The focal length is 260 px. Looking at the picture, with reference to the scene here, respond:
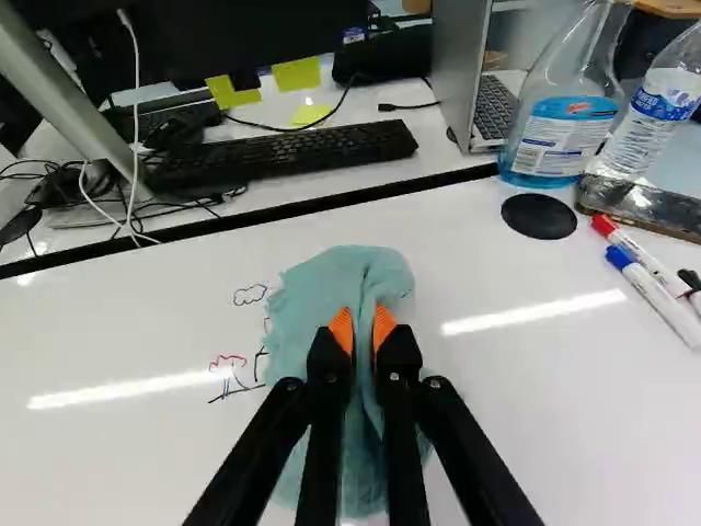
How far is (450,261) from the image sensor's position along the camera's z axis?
31.8cm

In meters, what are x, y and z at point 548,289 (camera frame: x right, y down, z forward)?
(0.205, 0.018, 0.283)

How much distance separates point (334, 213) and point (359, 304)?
0.752 feet

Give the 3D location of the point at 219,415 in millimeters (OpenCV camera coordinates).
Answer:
(-130, 132, 239)

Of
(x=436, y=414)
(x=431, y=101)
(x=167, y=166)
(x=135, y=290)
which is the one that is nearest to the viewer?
(x=436, y=414)

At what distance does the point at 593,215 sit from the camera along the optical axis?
1.099 ft

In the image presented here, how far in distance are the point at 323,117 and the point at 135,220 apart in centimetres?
39.0

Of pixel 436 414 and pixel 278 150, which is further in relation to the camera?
pixel 278 150

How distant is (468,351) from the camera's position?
25.3 centimetres

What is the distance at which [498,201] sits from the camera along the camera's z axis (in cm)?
37.2

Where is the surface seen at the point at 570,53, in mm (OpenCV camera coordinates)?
(225, -236, 271)

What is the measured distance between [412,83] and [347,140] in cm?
32.4

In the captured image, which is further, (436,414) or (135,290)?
(135,290)

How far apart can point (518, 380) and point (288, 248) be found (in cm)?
30.0

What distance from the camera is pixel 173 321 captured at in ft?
0.995

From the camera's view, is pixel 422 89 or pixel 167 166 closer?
pixel 167 166

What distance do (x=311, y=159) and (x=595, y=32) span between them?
0.367 meters

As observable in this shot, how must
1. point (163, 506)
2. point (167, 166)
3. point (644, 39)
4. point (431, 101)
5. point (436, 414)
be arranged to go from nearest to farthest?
point (436, 414)
point (163, 506)
point (167, 166)
point (431, 101)
point (644, 39)

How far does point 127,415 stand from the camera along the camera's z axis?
9.66 inches

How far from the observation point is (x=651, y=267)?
271 mm

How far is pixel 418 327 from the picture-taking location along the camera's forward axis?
27.3cm

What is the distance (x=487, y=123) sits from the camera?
451 mm

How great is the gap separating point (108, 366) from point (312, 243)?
0.866 ft
